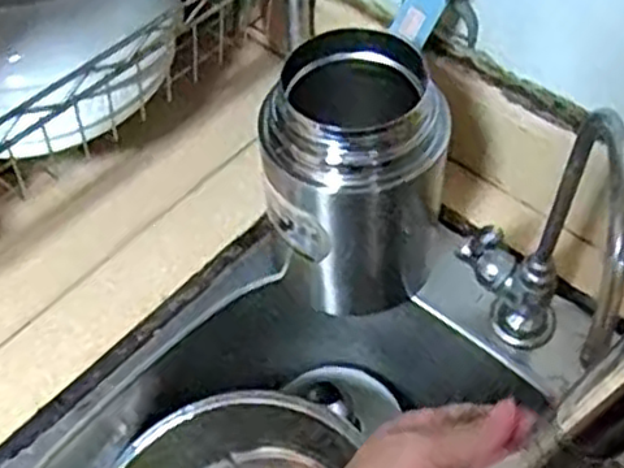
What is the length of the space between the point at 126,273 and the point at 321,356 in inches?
6.92

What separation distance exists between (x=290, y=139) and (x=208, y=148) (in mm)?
184

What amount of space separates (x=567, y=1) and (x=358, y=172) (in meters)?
0.163

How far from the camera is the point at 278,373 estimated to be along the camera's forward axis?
2.201 ft

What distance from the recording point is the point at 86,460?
565 millimetres

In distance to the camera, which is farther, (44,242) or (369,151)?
(44,242)

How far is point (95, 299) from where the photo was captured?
1.924ft

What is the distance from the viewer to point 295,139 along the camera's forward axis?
19.13 inches

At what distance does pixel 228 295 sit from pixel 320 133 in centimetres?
15.5

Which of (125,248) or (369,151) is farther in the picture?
(125,248)

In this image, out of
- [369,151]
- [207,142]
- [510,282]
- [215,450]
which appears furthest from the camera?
[207,142]

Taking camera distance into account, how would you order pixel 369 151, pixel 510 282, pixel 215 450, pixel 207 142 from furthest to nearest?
pixel 207 142, pixel 215 450, pixel 510 282, pixel 369 151

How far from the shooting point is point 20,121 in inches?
19.54

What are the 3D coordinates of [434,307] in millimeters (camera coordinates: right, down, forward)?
(84, 50, 588)

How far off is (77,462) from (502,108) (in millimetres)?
366

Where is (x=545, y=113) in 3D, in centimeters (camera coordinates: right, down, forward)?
(15.7, -8.1, 57.6)

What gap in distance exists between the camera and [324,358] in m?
0.683

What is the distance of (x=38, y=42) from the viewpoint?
0.567 metres

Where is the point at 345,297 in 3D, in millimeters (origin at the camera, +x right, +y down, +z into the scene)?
(23, 43, 583)

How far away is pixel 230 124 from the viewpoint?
0.666m

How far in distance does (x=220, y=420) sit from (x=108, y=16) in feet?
0.940

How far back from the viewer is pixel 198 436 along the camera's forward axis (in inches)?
23.37

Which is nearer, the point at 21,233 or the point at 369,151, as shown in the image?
the point at 369,151
